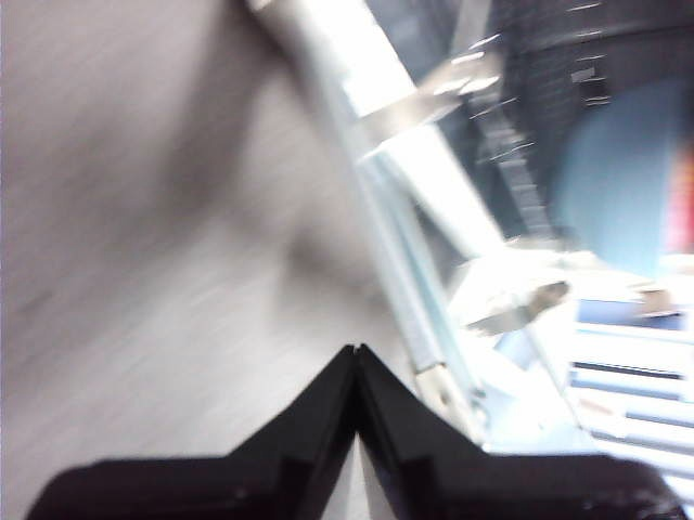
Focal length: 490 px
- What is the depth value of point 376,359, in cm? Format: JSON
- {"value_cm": 11.9}
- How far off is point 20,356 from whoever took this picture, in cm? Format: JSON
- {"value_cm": 14.3}
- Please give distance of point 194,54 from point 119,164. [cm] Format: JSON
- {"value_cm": 5.6}
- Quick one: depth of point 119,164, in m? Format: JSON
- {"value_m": 0.167}
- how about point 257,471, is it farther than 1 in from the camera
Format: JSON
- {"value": true}
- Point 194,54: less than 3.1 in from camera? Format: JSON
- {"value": false}
